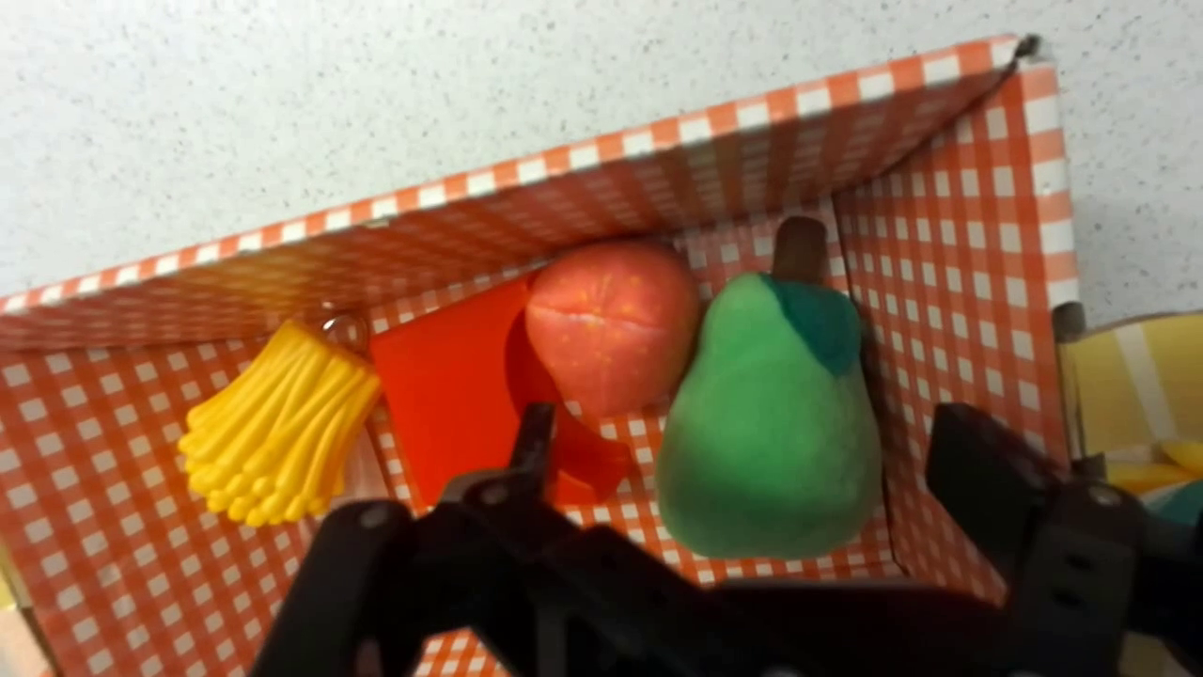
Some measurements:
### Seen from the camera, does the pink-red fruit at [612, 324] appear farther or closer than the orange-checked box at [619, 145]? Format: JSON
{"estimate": "farther"}

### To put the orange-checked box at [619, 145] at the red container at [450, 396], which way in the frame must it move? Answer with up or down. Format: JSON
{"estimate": "down"}

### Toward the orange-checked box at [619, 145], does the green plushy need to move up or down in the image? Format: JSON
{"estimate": "up"}

